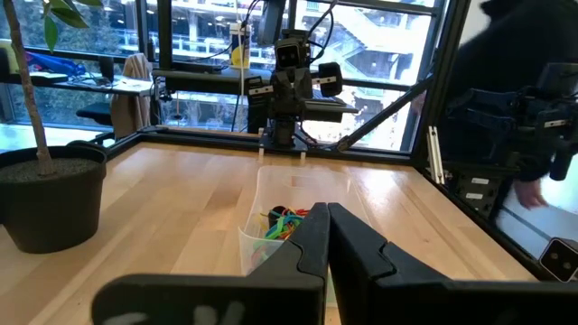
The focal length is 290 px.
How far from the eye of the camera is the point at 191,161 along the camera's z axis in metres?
0.655

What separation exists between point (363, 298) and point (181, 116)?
303.6 cm

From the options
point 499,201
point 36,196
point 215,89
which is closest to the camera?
point 36,196

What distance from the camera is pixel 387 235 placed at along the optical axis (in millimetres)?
450

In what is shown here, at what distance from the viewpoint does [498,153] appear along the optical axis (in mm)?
787

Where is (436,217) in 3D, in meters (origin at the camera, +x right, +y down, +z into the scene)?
(0.261, 0.092, 0.523)

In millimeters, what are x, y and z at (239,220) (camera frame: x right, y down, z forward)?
(-79, 84, 445)

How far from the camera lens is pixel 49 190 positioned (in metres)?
0.302

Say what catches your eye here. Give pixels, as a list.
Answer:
- person (506,54)

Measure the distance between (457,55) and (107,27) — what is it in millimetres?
2883

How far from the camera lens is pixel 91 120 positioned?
280.8 centimetres

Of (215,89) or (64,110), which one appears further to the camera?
(64,110)

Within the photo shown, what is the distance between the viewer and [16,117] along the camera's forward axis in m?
2.739

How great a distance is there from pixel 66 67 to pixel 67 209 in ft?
7.844

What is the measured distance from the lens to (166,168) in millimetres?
602

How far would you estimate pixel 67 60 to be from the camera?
2.172 m

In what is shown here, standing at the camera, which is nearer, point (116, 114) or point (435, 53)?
point (435, 53)

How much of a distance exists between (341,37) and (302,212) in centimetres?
277.2
